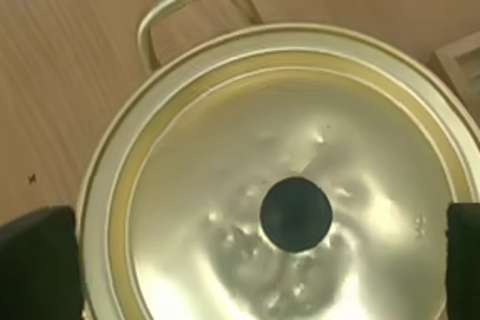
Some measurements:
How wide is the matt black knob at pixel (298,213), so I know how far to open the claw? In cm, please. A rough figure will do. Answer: The true width of the matt black knob at pixel (298,213) is 3 cm.
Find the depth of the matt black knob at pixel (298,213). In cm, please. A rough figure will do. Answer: From the lens, the matt black knob at pixel (298,213) is about 25 cm away.
